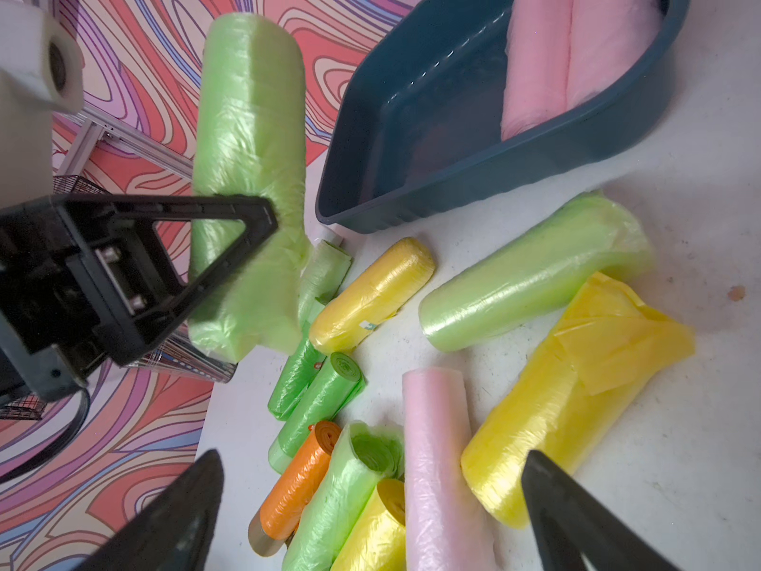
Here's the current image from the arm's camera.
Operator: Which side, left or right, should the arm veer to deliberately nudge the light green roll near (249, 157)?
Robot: left
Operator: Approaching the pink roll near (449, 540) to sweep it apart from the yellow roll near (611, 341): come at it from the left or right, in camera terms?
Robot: right
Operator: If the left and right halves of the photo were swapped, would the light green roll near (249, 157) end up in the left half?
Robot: no
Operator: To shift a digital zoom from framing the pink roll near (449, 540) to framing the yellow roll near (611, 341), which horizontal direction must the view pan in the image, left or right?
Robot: right
